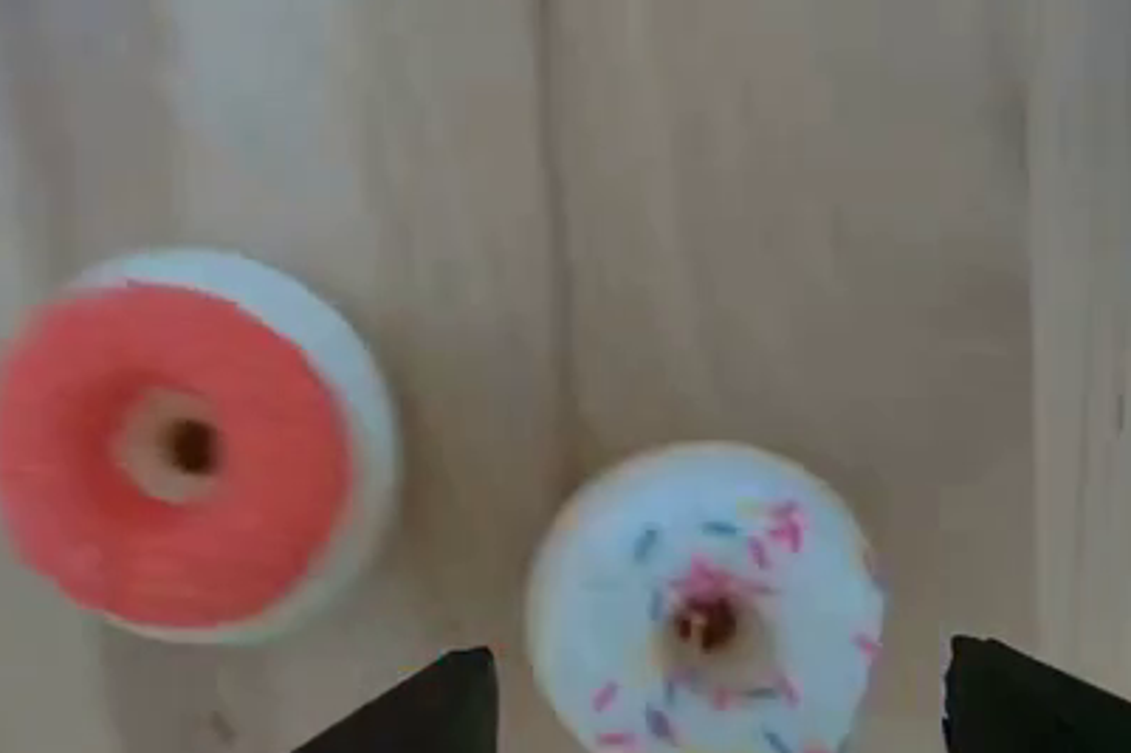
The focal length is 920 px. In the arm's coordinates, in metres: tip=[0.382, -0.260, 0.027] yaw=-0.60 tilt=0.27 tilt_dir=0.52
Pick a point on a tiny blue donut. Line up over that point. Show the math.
Tiny blue donut: pixel (709, 599)
Spot straight below the gripper: (702, 647)
Gap right in the picture ≈ 0.000 m
Gap up in the picture ≈ 0.006 m
Picture right, in the arm's axes = (cos(yaw), sin(yaw)) = (cos(-0.60), sin(-0.60)) = (0.825, -0.565)
Picture up, in the arm's axes = (-sin(yaw), cos(yaw)) = (0.565, 0.825)
Move = gap right * picture right + gap up * picture up = 0.000 * (0.825, -0.565) + 0.006 * (0.565, 0.825) = (0.003, 0.005) m
Goal = tip + move = (0.382, -0.260) + (0.003, 0.005) = (0.385, -0.255) m
Length of the move = sqrt(0.003^2 + 0.005^2) = 0.006 m
Already lined up (within 0.02 m)? 0.006 < 0.02, so yes
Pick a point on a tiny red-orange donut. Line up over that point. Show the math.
Tiny red-orange donut: pixel (176, 565)
Spot straight below the gripper: (702, 647)
Gap right in the picture ≈ -0.063 m
Gap up in the picture ≈ 0.013 m
Picture right, in the arm's axes = (cos(yaw), sin(yaw)) = (cos(-0.60), sin(-0.60)) = (0.825, -0.565)
Picture up, in the arm's axes = (-sin(yaw), cos(yaw)) = (0.565, 0.825)
Move = gap right * picture right + gap up * picture up = -0.063 * (0.825, -0.565) + 0.013 * (0.565, 0.825) = (-0.045, 0.046) m
Goal = tip + move = (0.382, -0.260) + (-0.045, 0.046) = (0.337, -0.214) m
Length of the move = sqrt((-0.045)^2 + 0.046^2) = 0.064 m
Already lined up (within 0.02 m)? 0.064 >= 0.02, so no
